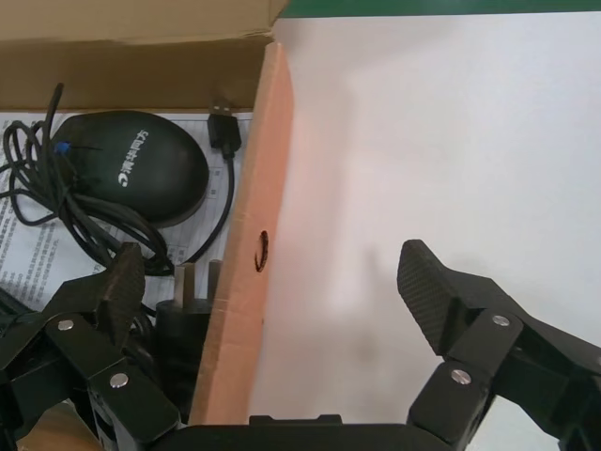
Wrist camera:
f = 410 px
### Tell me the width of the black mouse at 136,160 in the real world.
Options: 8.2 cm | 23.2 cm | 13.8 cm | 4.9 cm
4.9 cm

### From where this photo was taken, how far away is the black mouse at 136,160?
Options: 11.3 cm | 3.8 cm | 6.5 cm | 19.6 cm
19.6 cm

